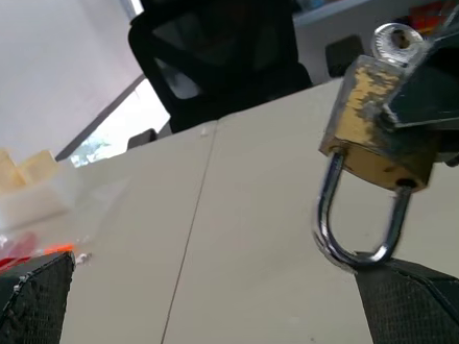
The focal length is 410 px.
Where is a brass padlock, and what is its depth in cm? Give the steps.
Location: (395, 160)
Edges: (320, 149), (427, 185)
Size in the image = √((427 − 320)² + (185 − 149)²) = 113 px
Physical size ≈ 2.4 cm
Depth = focal length × physical size / size in the image = 410 × 2.4 / 113 = 8.7 cm
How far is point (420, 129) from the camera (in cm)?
8.5
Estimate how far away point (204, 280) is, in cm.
34.7
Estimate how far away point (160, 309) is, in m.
0.338
